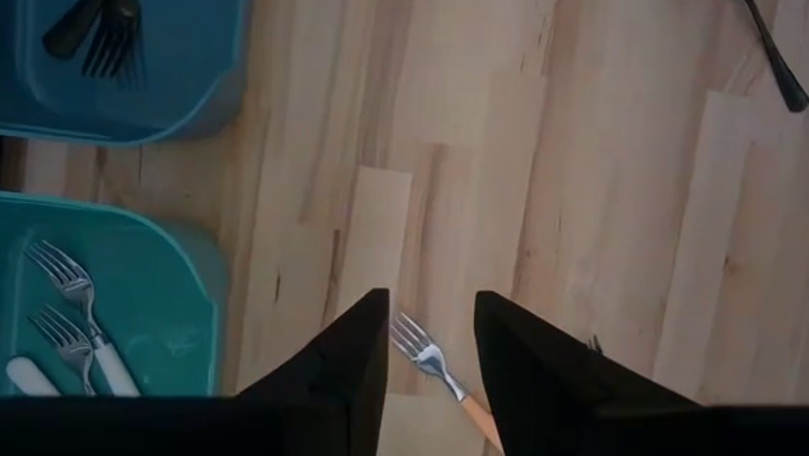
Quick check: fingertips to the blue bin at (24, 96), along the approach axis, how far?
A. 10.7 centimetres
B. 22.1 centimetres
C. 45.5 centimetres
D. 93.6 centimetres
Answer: B
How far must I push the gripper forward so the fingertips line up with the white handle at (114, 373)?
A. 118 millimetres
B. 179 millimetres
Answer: B
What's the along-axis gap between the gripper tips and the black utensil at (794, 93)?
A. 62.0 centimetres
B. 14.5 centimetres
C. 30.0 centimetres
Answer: C
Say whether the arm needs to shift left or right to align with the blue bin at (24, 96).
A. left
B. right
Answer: A
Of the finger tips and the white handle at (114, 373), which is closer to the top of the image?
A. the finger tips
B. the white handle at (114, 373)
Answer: A
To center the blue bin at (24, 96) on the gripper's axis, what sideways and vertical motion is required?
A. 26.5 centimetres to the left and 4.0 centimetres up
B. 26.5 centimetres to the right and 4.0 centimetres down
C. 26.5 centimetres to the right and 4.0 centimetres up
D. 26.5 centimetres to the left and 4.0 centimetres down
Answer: A
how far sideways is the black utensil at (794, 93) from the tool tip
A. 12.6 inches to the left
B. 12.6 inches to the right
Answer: B
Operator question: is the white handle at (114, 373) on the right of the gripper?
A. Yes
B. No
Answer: B
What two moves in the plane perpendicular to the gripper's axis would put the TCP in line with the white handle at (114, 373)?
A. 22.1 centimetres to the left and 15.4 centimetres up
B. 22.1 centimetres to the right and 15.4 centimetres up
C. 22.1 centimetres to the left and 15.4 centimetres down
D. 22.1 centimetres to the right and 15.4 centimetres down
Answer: C
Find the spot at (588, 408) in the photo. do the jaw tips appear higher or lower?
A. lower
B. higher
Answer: B
